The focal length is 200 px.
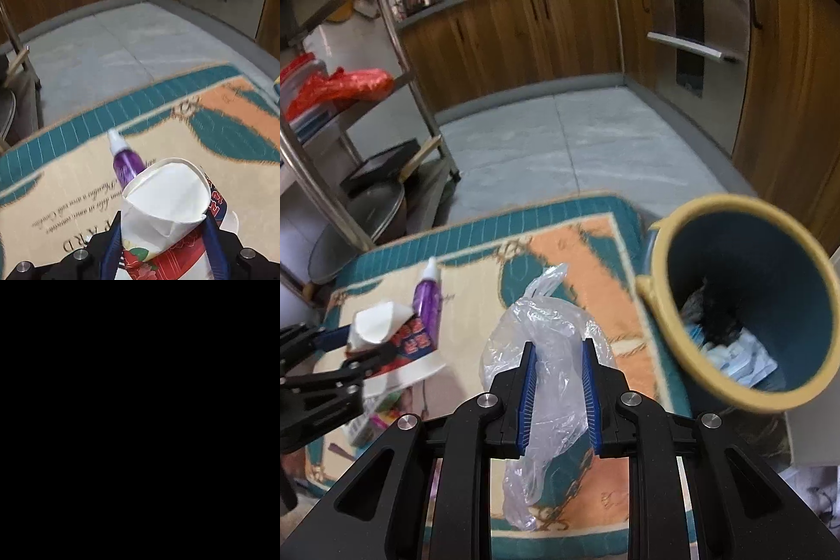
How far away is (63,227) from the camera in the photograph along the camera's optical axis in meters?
0.195

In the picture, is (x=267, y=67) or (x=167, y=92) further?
(x=267, y=67)

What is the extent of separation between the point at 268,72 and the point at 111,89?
0.615 meters

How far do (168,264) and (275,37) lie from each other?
0.789 meters

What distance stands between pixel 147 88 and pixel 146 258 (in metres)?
0.251

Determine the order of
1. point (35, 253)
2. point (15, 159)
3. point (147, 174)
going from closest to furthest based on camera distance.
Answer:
point (147, 174), point (35, 253), point (15, 159)

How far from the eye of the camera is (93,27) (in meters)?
1.095

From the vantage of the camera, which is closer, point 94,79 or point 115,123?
point 115,123

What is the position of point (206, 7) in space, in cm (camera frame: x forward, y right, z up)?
(80.9, 30.6, 68.7)

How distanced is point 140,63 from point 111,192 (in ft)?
2.161

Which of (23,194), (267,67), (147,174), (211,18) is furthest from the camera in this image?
(211,18)

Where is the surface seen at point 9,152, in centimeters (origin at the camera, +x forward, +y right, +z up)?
(25.4, -19.8, -1.1)

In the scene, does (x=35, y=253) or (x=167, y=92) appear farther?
(x=167, y=92)

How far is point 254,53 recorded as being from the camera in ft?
2.232

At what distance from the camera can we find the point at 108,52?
2.780ft

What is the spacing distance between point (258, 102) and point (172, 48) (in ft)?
2.144

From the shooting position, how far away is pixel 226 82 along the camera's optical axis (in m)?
0.290

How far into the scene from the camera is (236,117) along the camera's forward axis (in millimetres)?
253

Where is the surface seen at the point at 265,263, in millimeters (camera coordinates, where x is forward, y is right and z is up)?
(57, 50, -48)

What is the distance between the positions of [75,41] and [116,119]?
96.2 cm

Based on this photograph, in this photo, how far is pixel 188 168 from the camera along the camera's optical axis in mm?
116

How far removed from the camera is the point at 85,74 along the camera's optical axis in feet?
2.502

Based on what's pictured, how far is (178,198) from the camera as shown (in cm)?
10.3
